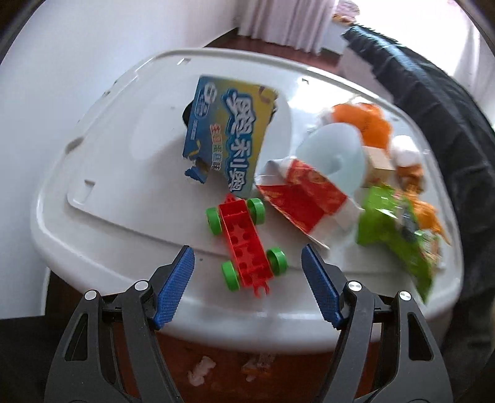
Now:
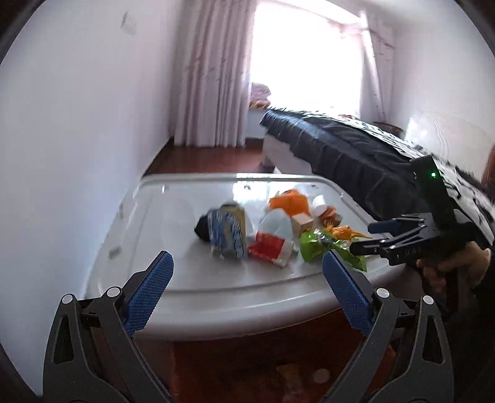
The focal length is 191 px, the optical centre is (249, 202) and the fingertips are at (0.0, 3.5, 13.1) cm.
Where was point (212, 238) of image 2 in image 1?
[186, 135]
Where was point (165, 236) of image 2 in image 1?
[143, 128]
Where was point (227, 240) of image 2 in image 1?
[214, 150]
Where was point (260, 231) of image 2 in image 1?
[302, 160]
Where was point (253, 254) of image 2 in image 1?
[271, 204]
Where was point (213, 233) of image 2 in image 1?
[188, 126]
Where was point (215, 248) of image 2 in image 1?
[188, 161]
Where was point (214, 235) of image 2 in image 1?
[188, 131]
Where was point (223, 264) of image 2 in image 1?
[197, 194]
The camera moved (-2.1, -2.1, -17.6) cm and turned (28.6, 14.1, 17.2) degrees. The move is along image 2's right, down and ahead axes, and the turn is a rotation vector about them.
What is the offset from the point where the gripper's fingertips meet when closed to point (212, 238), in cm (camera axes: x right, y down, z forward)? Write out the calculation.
In image 1: (186, 135)
Lens distortion: small
With the camera's turn undone = (186, 135) rotated by (-28.6, -14.1, -17.2) degrees = (126, 262)
Shift in x = 126 - 212 = -86 px
Pixels from centre = 126 - 249 = -123 px
Depth = (focal length * move right - pixels from centre * move ahead) / shift = (191 * (-2.1) - (-123) * (-17.6)) / (-86) = (-401.1 - 2164.8) / (-86) = -2565.9 / (-86) = 29.8 cm
Right of the camera = (x - centre x) * depth / focal length = (212 - 249) * 29.8 / 191 = -5.8 cm
Down from the camera = (y - centre y) * depth / focal length = (238 - 202) * 29.8 / 191 = 5.6 cm
Offset = (right, down, depth) - fingertips = (-5.8, 5.6, 29.8) - (0.0, 3.5, 13.1) = (-5.8, 2.1, 16.7) cm
Between the fingers? no
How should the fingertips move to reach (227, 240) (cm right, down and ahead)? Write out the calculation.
In image 1: (214, 150)
Lens distortion: small
With the camera's turn undone = (214, 150) rotated by (-28.6, -14.1, -17.2) degrees = (161, 268)
Shift in x = 161 - 227 = -66 px
Pixels from centre = 161 - 249 = -88 px
Depth = (focal length * move right - pixels from centre * move ahead) / shift = (191 * (-2.1) - (-88) * (-17.6)) / (-66) = (-401.1 - 1548.8) / (-66) = -1949.9 / (-66) = 29.5 cm
Right of the camera = (x - centre x) * depth / focal length = (227 - 249) * 29.5 / 191 = -3.4 cm
Down from the camera = (y - centre y) * depth / focal length = (240 - 202) * 29.5 / 191 = 5.9 cm
Offset = (right, down, depth) - fingertips = (-3.4, 5.9, 29.5) - (0.0, 3.5, 13.1) = (-3.4, 2.4, 16.4) cm
Between the fingers? no
